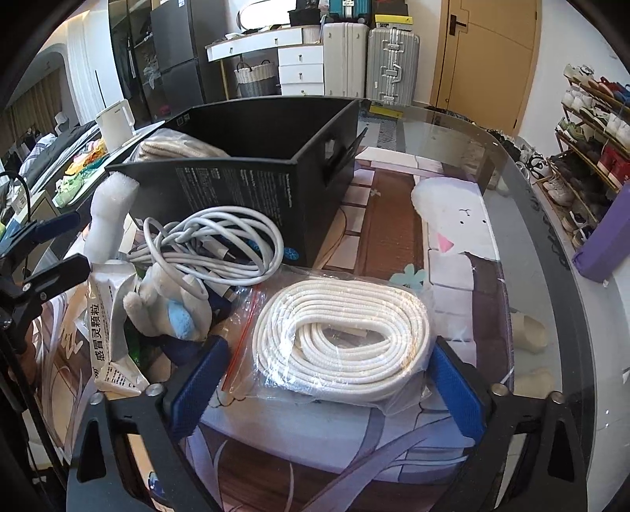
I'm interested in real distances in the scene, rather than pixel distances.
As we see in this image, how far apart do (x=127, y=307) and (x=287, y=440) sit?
97mm

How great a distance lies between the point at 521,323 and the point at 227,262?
0.628 ft

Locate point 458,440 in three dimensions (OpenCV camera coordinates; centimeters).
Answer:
(6.6, 8.4, 8.6)

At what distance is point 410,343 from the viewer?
0.319 feet

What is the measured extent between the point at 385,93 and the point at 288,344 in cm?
182.6

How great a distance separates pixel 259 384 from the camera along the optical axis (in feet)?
0.350

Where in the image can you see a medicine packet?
(104, 335)

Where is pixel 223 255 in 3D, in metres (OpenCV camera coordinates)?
(-0.059, -0.010, 0.130)

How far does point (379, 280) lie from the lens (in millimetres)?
143

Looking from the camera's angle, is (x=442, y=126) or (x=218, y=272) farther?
(x=442, y=126)

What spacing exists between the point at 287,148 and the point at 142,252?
0.150 meters

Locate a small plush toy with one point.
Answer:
[169,303]

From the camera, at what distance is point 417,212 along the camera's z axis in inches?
7.11

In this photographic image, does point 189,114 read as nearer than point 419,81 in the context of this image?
Yes

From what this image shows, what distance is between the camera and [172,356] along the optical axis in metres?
0.112

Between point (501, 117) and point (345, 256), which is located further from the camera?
point (501, 117)

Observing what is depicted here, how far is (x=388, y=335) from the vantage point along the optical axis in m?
0.102

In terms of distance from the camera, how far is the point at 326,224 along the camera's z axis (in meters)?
0.156

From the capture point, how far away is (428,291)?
13.7cm
